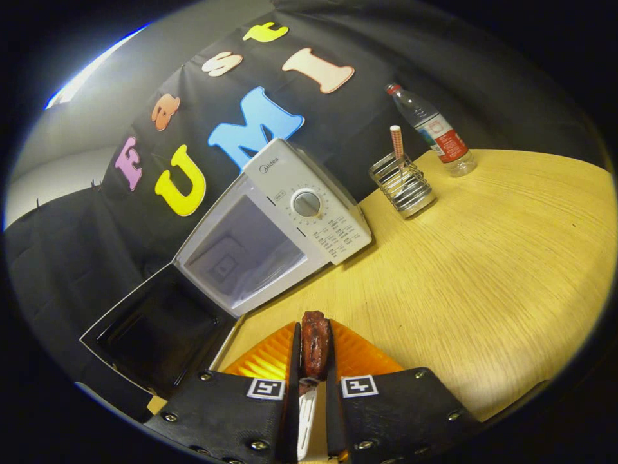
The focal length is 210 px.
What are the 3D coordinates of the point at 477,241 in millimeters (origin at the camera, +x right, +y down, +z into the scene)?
(168, 9, 162)

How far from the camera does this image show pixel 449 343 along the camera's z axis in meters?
0.10

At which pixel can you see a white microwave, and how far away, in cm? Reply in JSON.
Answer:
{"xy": [281, 219], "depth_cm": 32.1}

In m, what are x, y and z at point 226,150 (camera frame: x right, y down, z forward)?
(-0.327, -0.371, 0.732)

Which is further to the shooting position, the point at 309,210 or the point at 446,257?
the point at 309,210

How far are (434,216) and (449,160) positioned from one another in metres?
0.13

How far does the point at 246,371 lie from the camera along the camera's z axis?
7.5 cm

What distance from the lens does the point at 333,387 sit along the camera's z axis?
63 mm

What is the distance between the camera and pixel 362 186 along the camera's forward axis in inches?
25.04

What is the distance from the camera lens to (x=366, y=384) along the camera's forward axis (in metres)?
0.06

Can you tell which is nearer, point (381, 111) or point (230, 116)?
point (381, 111)

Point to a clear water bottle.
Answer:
(436, 132)

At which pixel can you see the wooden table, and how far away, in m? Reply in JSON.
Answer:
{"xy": [474, 277], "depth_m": 0.134}

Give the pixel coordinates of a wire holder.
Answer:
(403, 187)

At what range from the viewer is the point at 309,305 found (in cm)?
30.2

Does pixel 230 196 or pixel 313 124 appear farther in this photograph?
pixel 313 124

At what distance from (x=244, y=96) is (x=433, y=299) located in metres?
0.91

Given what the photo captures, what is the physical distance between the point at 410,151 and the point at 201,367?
82.2 centimetres

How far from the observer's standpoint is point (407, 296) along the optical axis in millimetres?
181

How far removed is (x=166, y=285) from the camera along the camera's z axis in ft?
1.22

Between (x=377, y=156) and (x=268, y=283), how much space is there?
1.690 ft
